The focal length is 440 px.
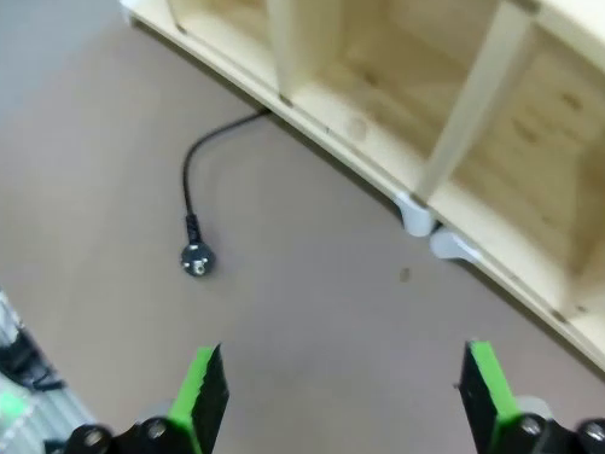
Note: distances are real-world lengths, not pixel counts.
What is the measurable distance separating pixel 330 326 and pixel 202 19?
0.414 metres

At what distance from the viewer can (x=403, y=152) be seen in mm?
442

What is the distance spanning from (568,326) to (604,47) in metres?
0.314

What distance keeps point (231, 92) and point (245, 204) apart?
0.538ft

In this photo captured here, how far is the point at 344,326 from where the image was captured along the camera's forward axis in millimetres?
452

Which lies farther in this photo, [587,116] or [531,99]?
[531,99]

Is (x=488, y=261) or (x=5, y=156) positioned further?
(x=5, y=156)

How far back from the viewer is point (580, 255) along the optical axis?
0.398m

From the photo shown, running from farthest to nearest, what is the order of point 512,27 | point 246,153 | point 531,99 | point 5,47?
point 5,47 → point 246,153 → point 531,99 → point 512,27

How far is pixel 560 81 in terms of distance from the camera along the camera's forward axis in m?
0.383

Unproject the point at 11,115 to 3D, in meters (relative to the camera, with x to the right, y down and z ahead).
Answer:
(-0.466, -0.177, 0.575)

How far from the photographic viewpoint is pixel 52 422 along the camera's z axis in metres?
0.548

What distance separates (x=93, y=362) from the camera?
1.462 feet

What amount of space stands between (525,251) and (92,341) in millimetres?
483

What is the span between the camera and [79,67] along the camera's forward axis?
596 mm

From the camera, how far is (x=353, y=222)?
49.0 cm

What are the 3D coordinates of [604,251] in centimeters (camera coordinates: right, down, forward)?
(30.2, 2.4, 36.6)

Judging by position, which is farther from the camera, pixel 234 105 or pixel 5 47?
pixel 5 47

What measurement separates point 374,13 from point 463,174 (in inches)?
8.74

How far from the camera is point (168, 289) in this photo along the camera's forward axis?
473 millimetres

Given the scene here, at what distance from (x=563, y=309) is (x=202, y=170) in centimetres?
43.3

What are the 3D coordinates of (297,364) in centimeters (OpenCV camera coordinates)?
(-0.6, 14.2, 44.1)

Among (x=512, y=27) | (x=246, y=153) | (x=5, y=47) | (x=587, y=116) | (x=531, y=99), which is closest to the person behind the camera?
(x=512, y=27)
